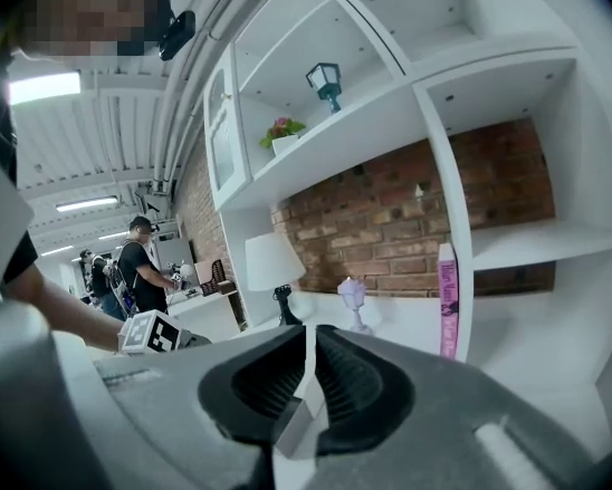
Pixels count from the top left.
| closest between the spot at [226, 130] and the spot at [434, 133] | the spot at [434, 133] |
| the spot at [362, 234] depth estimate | 23.2in |
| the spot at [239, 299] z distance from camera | 59.2in |
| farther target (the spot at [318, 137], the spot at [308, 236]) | the spot at [308, 236] |
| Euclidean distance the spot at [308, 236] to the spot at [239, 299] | 44.2in |
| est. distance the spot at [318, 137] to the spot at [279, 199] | 18.0in |
